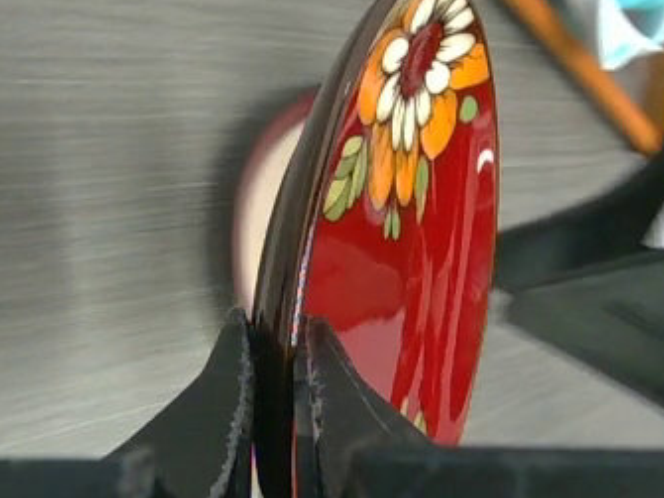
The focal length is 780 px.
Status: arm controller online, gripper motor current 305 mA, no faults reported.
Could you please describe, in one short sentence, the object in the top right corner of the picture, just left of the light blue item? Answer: It is a long, thin orange-brown object, blurred and partly out of view.
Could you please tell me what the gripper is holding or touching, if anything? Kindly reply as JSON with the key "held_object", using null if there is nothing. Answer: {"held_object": "red plate with a floral pattern"}
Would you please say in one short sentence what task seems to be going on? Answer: The gripper seems to be picking up or moving a piece of dishware.
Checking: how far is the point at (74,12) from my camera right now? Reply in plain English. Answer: The z-distance from the camera to the point at (74,12) is 13.9 inches.
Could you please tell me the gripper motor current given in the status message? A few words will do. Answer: 305 mA
